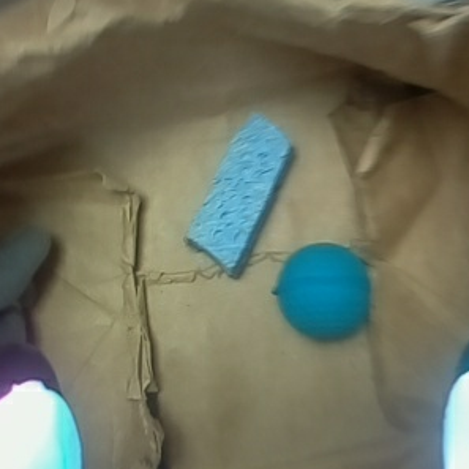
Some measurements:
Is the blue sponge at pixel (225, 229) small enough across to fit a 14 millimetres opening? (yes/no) No.
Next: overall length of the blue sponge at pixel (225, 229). About 65 millimetres.
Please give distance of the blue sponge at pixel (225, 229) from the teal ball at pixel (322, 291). About 51 millimetres.
